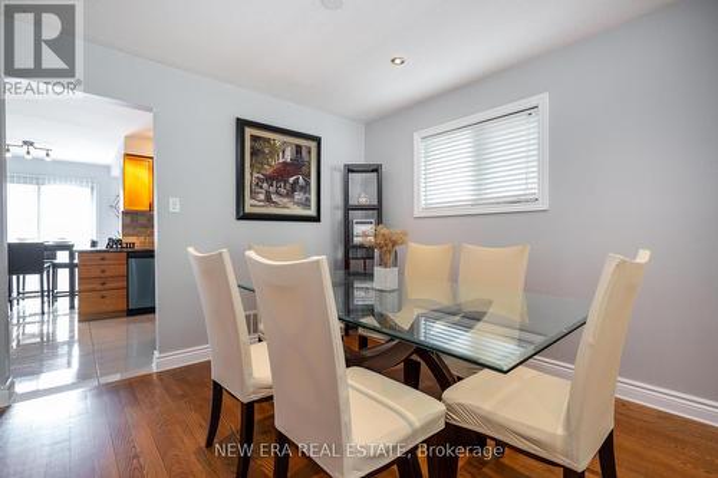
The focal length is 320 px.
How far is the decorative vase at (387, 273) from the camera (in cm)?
203.1
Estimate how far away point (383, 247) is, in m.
1.98
